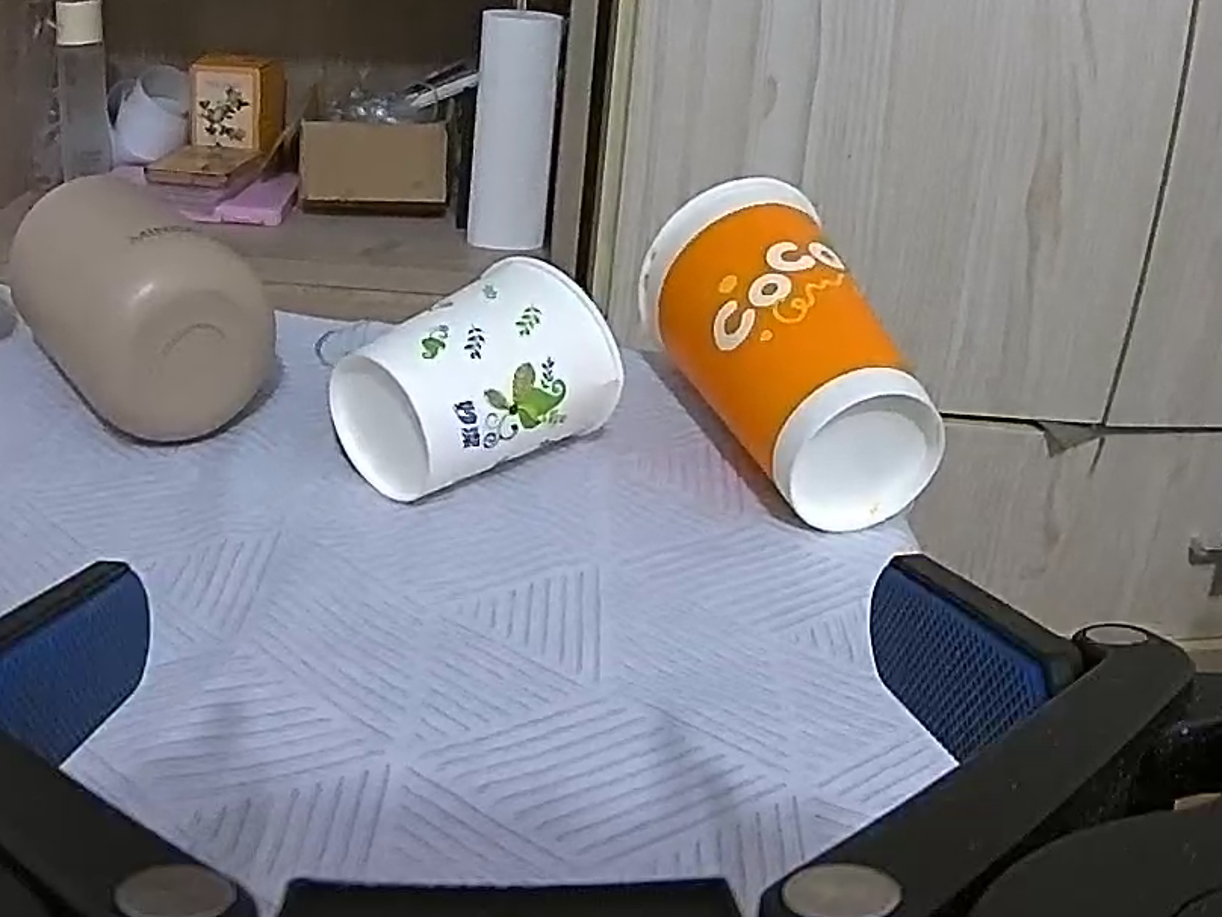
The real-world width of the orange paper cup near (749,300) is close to 6.7 cm.
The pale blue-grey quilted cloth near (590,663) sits 30.1 cm from the camera.
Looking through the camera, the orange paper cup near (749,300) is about 40.1 cm away.
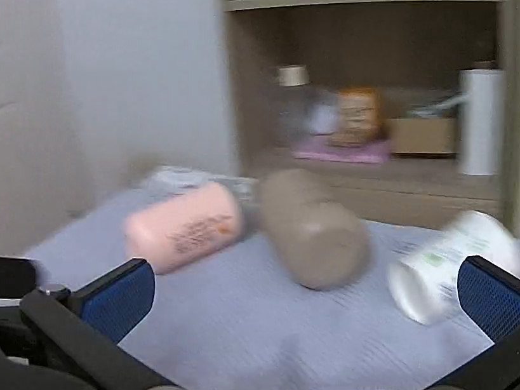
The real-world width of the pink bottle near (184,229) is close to 6.1 cm.
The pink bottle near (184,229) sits 41.4 cm from the camera.
